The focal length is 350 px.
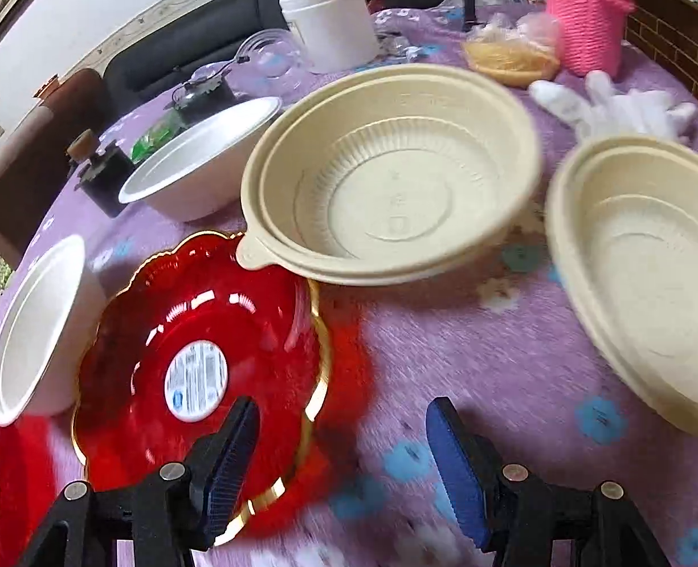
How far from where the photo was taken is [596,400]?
112 millimetres

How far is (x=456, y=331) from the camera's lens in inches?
5.79

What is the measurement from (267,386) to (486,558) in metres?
0.121

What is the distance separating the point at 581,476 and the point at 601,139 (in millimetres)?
147

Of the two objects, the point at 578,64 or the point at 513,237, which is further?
the point at 578,64

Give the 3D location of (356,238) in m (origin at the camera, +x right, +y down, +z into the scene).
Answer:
(0.004, -0.024, 0.188)

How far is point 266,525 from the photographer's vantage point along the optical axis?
12.0 centimetres

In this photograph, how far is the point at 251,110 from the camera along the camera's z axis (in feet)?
0.774

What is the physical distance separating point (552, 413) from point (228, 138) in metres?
0.276

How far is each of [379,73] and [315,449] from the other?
8.11 inches

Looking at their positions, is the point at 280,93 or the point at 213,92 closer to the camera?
the point at 213,92

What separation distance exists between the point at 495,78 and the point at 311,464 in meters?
0.307

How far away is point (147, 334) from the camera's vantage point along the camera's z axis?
18.7cm

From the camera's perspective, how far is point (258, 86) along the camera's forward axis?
0.334m

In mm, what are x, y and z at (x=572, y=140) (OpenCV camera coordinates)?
(149, -99, 186)

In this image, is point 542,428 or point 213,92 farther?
point 213,92

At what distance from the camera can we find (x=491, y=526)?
0.059m

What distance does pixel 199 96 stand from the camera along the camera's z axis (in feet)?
0.901

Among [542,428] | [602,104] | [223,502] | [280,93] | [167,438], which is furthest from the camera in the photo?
[280,93]

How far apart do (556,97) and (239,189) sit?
0.228 m

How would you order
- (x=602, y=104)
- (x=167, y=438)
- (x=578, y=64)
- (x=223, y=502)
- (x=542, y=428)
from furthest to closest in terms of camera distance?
(x=578, y=64) → (x=602, y=104) → (x=167, y=438) → (x=542, y=428) → (x=223, y=502)

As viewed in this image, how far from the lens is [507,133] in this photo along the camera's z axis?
0.147 meters

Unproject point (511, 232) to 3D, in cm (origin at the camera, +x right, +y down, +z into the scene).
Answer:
(8.4, -2.7, 16.6)
